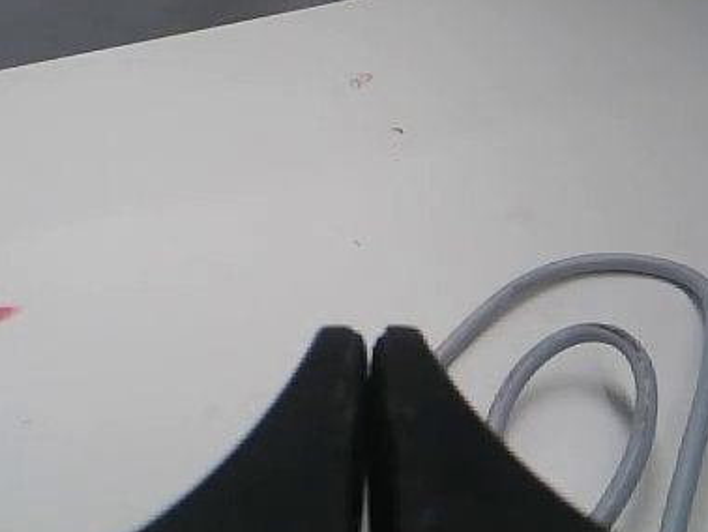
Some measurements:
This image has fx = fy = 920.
(1) How far is pixel (559, 396) from where the picture was taken?
Solution: Around 356 millimeters.
(2) Need depth of pixel (51, 248) from the camera.
Solution: It's 483 millimeters away.
(3) Estimate how far from the lens pixel (268, 156) is.
Solution: Its depth is about 520 millimeters.
(4) Calculate the distance from pixel (246, 392) to pixel (268, 156).
Solution: Roughly 178 millimeters in a straight line.
(5) What's the range from the camera to pixel (246, 392)?
Solution: It's roughly 382 millimeters from the lens.
(6) Estimate the distance that separates pixel (641, 399) and pixel (220, 326).
Solution: Roughly 184 millimeters in a straight line.
(7) hey which is further back, pixel (647, 474) or pixel (220, 326)
Solution: Pixel (220, 326), I'd say.
(8) Report the depth value at pixel (641, 399).
Solution: Somewhere near 324 millimeters.
